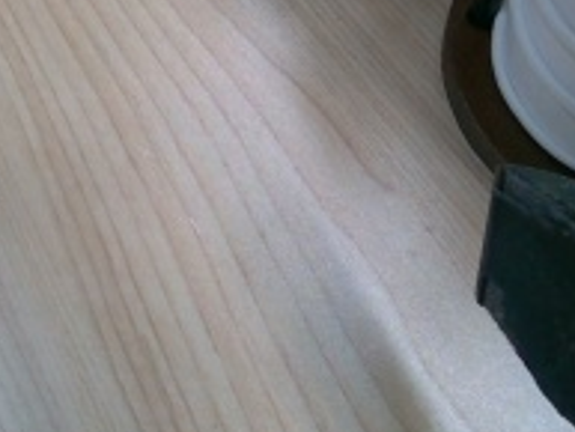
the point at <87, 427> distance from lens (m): 0.15
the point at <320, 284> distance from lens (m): 0.16
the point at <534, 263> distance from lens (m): 0.09
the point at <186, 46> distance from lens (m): 0.19
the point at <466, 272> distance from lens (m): 0.16
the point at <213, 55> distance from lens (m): 0.19
